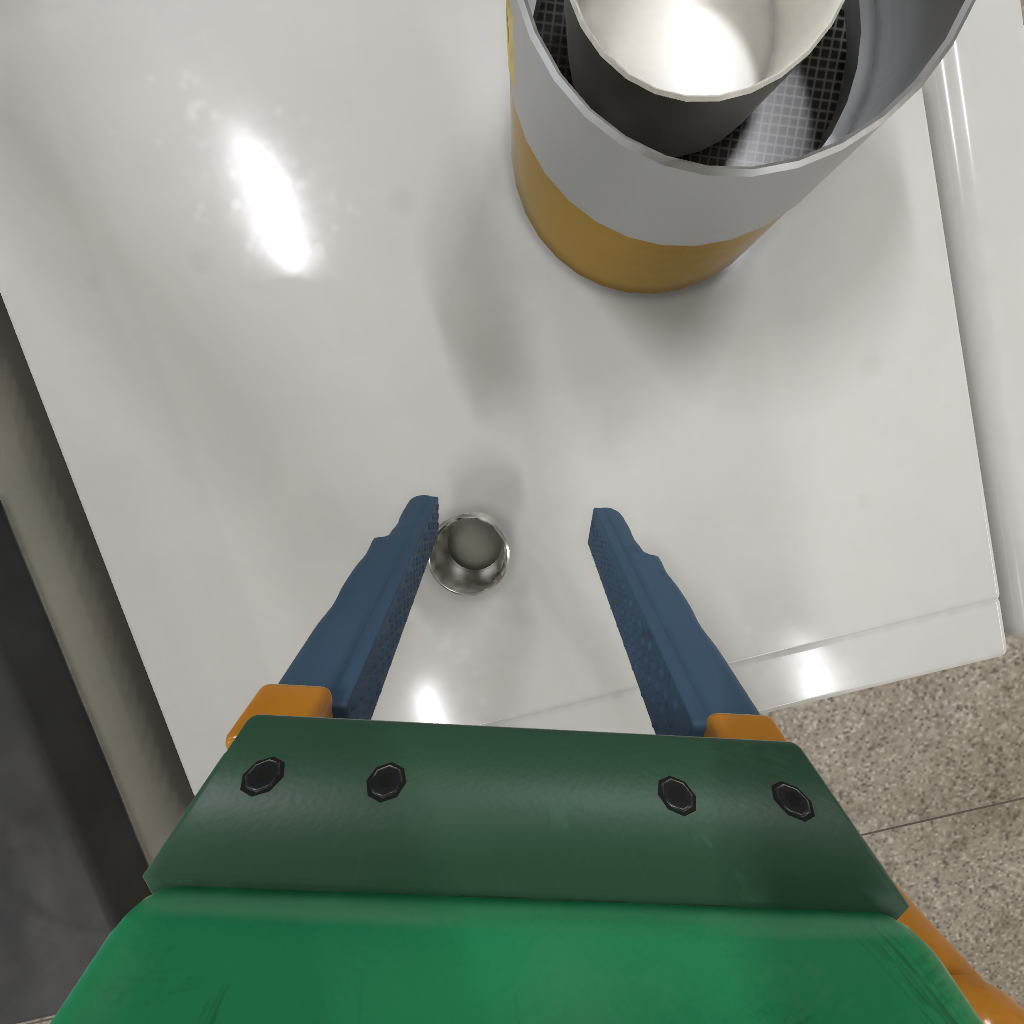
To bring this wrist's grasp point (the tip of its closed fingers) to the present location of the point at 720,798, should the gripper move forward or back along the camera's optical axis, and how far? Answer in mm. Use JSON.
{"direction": "back", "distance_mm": 116}

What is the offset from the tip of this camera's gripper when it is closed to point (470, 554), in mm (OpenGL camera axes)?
(-26, -22, -70)

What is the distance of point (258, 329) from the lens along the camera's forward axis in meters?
0.229

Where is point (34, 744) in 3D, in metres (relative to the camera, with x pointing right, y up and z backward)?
(-0.242, -0.118, -0.206)

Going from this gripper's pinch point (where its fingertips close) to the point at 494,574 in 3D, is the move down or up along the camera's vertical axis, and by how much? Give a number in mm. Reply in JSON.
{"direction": "down", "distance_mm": 30}

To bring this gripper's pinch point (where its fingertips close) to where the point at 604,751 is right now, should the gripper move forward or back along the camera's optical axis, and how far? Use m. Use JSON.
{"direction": "back", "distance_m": 0.111}

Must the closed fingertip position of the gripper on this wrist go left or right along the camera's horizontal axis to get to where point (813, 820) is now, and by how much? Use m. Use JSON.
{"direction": "right", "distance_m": 0.036}

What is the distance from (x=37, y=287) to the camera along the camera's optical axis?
228 millimetres

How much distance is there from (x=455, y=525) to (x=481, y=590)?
1.86 inches

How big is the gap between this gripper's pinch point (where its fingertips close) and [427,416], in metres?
0.100

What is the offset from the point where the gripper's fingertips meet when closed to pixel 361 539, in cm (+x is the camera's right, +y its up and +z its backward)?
(-9.1, -1.3, -7.3)

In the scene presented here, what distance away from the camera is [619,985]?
0.117 ft

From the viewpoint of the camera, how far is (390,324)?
0.228 meters

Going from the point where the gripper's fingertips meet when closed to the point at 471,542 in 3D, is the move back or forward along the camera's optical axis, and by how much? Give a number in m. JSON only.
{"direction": "forward", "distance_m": 0.069}

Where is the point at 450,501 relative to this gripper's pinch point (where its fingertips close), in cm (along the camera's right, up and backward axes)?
(-3.7, 1.0, -7.0)

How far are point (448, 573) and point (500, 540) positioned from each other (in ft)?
0.121

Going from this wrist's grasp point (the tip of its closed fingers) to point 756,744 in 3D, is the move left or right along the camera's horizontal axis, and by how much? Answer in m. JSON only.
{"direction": "right", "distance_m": 0.035}

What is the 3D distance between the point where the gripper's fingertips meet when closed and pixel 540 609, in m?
0.095

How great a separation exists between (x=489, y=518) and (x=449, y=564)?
0.123 feet

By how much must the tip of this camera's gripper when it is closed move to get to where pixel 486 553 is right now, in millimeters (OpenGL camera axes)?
(-16, -21, -70)
